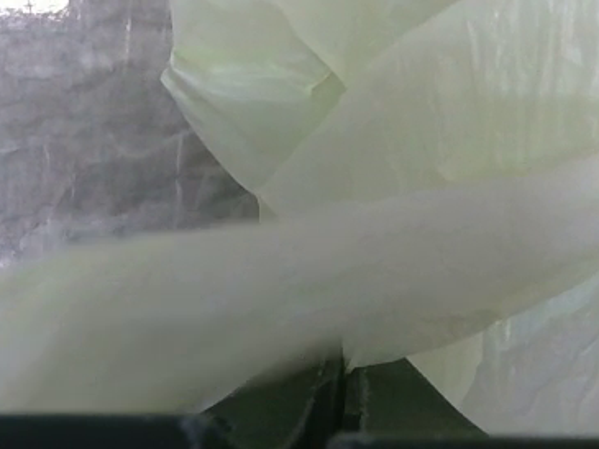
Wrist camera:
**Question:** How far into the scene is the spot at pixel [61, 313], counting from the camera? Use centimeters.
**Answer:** Approximately 17.0 centimeters.

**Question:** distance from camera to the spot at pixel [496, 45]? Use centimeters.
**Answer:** Approximately 13.8 centimeters.

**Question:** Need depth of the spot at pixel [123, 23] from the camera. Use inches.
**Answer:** Approximately 6.6 inches.

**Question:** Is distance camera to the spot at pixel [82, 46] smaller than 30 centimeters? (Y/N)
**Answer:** Y.

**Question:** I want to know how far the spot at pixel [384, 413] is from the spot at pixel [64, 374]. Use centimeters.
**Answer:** Approximately 11.3 centimeters.

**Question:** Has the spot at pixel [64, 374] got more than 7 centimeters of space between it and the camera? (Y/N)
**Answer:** Y.

